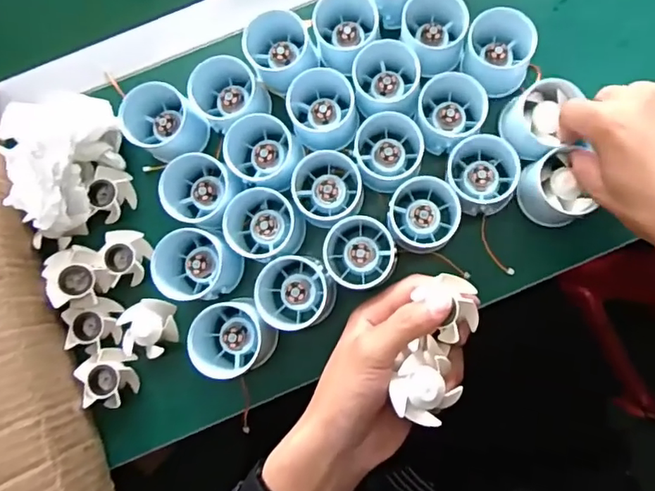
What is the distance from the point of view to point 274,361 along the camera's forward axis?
43.9 centimetres

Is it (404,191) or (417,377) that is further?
(404,191)

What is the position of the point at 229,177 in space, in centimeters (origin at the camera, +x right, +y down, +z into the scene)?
(-7.1, -5.4, 40.4)

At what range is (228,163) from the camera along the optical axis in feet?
1.313

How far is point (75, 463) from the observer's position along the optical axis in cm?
41.0

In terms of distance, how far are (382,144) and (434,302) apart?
13.5 cm

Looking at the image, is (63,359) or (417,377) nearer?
(417,377)

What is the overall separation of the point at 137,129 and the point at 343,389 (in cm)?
25.7

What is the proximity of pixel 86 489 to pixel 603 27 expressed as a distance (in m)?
0.549

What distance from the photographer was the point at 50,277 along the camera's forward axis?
0.428 m

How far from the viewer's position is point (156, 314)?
443 millimetres

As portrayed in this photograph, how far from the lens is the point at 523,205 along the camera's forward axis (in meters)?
0.406

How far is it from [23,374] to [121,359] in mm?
67

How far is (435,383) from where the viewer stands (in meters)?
0.343

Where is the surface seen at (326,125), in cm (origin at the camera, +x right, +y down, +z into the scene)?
(0.1, -9.9, 42.0)

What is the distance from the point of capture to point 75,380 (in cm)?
44.3

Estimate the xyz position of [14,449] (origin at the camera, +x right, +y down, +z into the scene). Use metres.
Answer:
(-0.199, 0.127, 0.382)

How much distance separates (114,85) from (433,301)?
0.328 metres

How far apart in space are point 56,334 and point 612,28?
524 millimetres

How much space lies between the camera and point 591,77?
0.437 metres
